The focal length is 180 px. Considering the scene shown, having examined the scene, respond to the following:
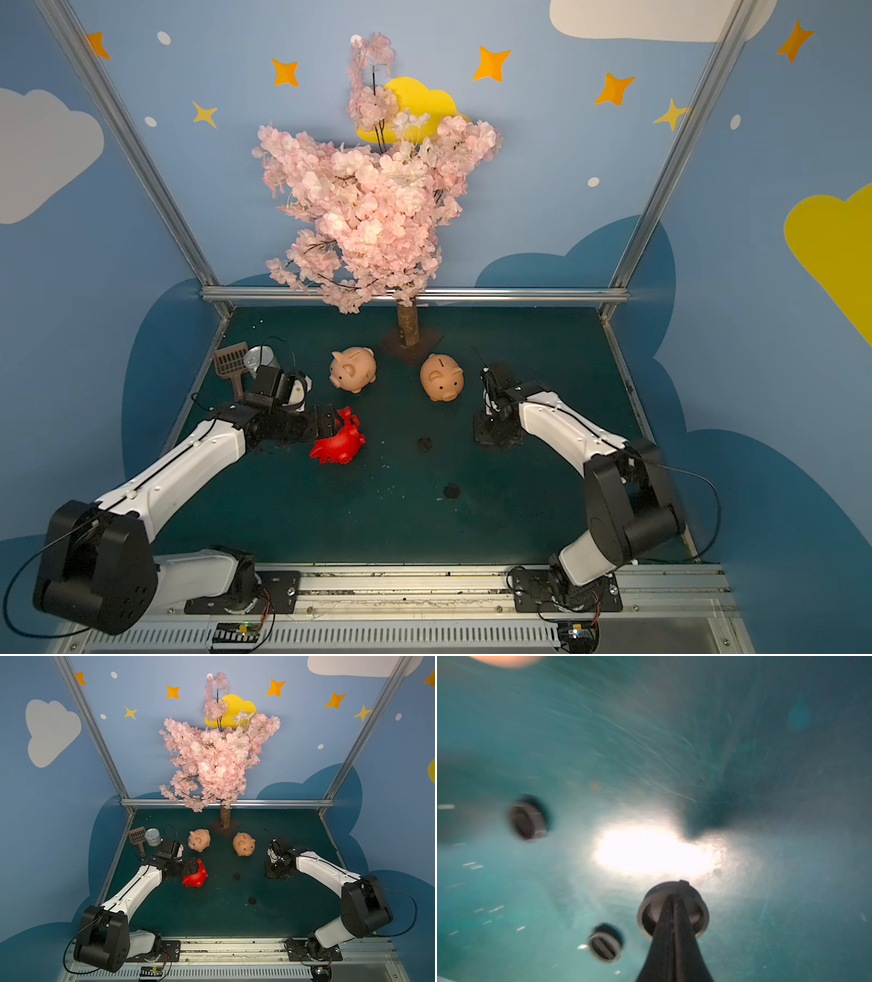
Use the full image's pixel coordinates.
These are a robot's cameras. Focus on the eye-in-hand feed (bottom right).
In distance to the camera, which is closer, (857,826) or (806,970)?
(857,826)

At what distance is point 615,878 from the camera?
0.547 feet

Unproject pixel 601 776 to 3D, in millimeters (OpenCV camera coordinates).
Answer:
(-40, -30, 142)

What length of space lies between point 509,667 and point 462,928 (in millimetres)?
288

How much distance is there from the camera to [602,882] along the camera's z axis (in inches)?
6.76

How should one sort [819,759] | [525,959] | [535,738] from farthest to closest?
[525,959]
[535,738]
[819,759]

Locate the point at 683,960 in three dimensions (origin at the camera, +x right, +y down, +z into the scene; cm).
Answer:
(1.0, 4.6, 6.6)

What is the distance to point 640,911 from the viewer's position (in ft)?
0.321

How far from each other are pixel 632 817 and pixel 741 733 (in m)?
0.093

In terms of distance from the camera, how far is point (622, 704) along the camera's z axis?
0.123 m

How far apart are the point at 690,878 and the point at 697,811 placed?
0.173 feet

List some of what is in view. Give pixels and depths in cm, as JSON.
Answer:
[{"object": "round black plug", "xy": [654, 910], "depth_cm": 9.9}]

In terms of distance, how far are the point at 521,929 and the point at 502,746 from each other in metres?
0.185

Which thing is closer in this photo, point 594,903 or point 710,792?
point 710,792

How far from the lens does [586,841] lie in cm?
16.4

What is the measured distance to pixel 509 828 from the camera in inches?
7.21

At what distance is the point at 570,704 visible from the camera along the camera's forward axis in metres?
0.133

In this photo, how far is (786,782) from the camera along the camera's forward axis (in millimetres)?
109
